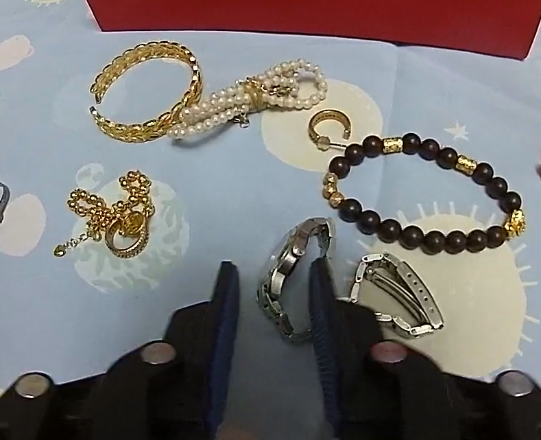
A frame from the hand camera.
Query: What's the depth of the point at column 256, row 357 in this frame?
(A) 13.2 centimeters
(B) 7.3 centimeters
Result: (A)
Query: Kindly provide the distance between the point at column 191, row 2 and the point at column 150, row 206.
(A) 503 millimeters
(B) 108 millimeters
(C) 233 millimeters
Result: (B)
